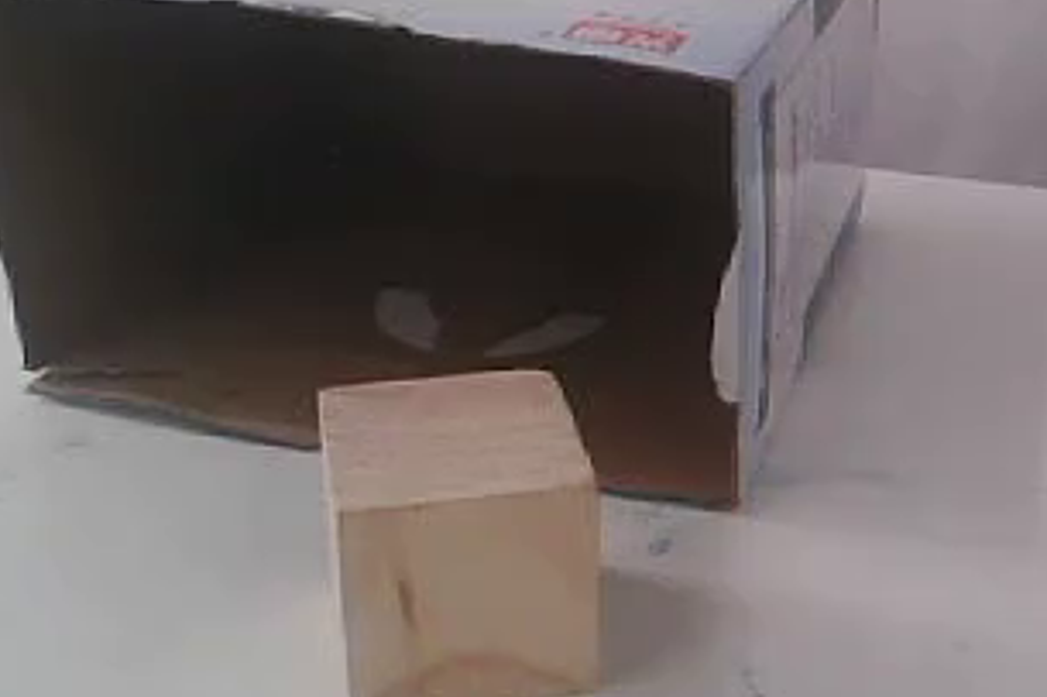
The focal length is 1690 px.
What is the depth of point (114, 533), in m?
0.471
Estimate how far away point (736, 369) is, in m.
0.464
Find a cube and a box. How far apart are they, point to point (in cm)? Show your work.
Cube: pixel (458, 478), depth ≈ 38.9 cm
Box: pixel (338, 118), depth ≈ 69.7 cm
Gap in the image plane ≈ 16.0 cm
Depth gap = 69.7 - 38.9 = 30.8 cm
Total distance = √(gap in the image plane² + depth gap²) = √(16.0² + 30.8²) = 34.7 cm
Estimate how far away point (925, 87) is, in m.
0.782
